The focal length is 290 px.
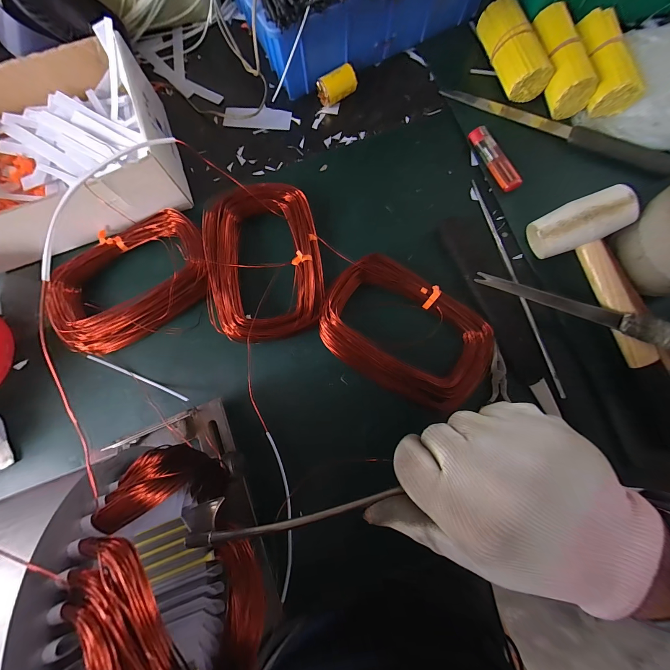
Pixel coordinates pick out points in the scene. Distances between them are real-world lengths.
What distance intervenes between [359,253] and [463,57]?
31.0 centimetres

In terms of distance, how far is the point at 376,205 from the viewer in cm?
35.0

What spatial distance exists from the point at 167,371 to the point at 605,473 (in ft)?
1.22

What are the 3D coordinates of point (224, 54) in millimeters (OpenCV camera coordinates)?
(-151, -382, 395)

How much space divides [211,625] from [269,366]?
0.20 m

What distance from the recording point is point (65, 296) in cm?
32.1

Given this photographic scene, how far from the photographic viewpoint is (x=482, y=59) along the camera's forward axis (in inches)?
15.06

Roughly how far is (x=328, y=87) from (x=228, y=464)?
438mm

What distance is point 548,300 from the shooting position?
29.3 cm

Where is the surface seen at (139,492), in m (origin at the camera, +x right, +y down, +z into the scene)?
(-0.105, 0.084, 0.155)

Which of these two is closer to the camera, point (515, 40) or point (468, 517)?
point (468, 517)

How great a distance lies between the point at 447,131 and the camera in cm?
36.6

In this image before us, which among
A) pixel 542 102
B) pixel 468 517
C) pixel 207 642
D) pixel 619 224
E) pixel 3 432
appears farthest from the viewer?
pixel 542 102

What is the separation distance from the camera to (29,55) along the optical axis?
0.31m

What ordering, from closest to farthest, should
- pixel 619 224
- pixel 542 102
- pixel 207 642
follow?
pixel 207 642 → pixel 619 224 → pixel 542 102

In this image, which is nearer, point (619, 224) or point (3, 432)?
point (619, 224)

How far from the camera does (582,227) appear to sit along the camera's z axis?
10.94 inches

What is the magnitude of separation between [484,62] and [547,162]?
167 millimetres

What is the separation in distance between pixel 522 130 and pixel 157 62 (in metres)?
0.50

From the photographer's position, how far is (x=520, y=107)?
1.213 feet

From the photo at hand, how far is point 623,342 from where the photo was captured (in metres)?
0.29

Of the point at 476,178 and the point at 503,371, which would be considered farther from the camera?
the point at 476,178

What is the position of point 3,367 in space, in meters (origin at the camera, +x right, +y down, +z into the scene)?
(-0.362, 0.035, 0.317)
